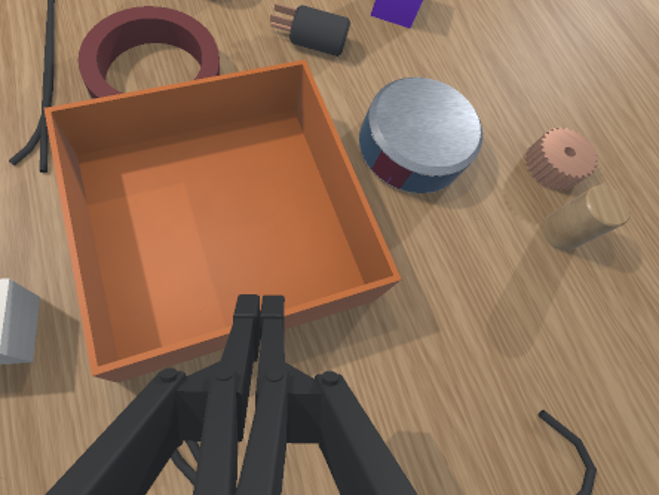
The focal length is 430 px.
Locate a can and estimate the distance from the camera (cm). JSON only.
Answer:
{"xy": [419, 134], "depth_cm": 31.2}

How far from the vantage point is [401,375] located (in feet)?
0.93

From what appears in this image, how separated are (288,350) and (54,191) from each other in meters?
0.19

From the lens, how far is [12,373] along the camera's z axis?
0.23 m

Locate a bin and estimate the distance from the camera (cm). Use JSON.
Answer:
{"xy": [208, 214], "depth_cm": 29.2}

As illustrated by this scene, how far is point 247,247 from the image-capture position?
289mm

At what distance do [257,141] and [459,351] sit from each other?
0.20m

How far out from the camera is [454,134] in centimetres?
31.8

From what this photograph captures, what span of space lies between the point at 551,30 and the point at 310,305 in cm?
37.6

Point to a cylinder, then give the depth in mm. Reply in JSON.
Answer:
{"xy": [587, 217], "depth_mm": 307}

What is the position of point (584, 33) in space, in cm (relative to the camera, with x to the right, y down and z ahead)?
(23.8, -20.3, 43.9)

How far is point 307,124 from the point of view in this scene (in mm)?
317

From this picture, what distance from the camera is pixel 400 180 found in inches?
12.58

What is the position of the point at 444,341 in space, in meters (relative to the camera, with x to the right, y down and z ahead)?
(0.075, 0.062, 0.298)

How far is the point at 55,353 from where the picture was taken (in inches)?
9.58

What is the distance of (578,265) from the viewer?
341 mm
